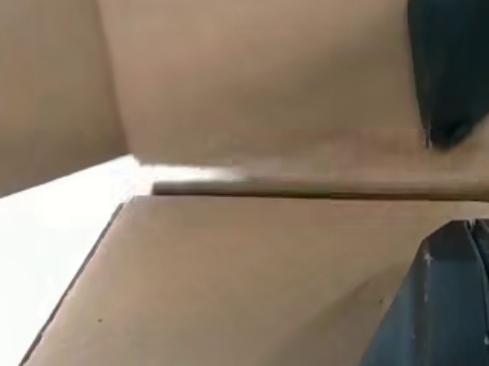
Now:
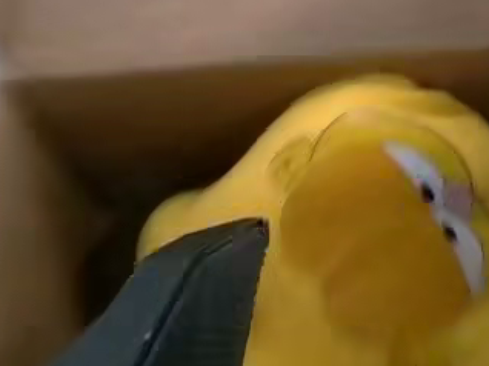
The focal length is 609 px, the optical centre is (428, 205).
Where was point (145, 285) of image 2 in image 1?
on the gripper
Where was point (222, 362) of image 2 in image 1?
on the gripper
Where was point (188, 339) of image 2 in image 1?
on the gripper
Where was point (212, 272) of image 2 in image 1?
on the gripper
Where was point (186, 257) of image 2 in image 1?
on the gripper
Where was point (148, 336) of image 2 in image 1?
on the gripper
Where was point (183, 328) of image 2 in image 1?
on the gripper
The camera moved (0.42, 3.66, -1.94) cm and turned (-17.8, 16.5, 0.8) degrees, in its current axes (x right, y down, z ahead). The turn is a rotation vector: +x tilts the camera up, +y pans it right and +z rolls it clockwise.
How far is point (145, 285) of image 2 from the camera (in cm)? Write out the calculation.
Match in image 1: it moves with the camera, so can't triangulate
Depth by eye: about 7.0 cm
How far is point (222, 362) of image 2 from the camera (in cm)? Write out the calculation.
Match in image 1: it moves with the camera, so can't triangulate
Depth by eye: about 7.9 cm
